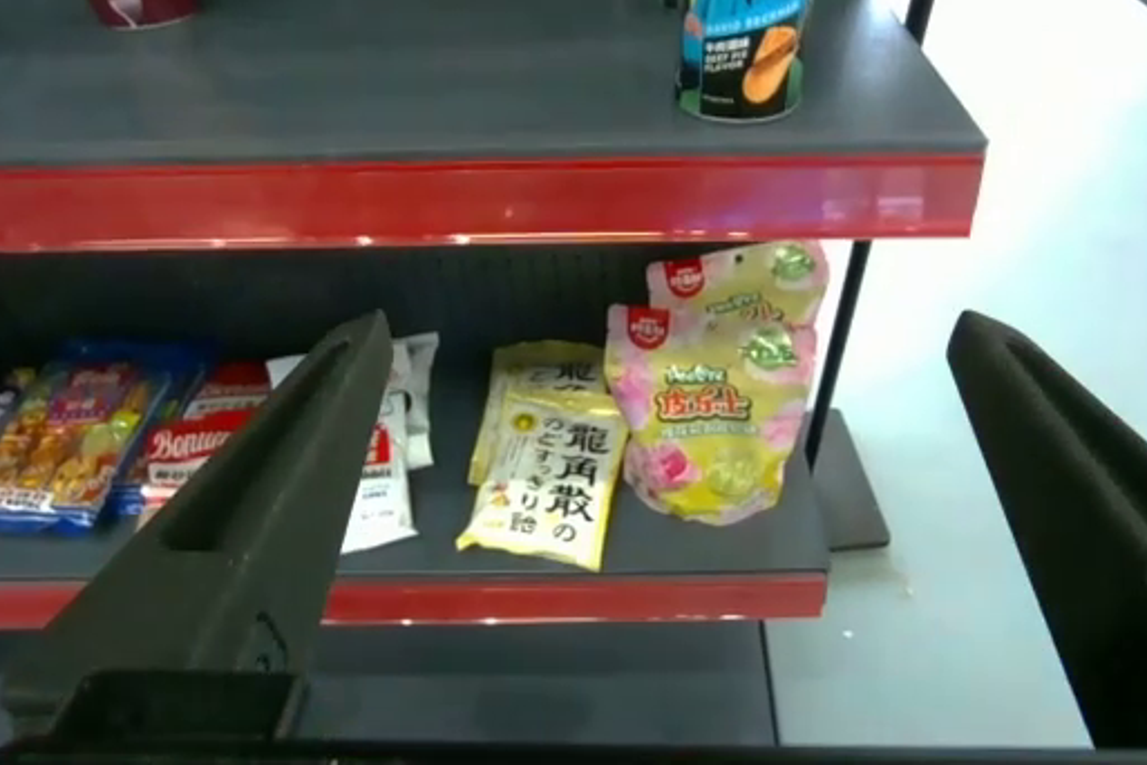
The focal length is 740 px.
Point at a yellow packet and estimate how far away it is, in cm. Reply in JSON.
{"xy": [560, 437], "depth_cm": 74.1}
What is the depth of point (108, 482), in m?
0.710
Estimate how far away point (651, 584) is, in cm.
65.8
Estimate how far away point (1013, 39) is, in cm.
263.6
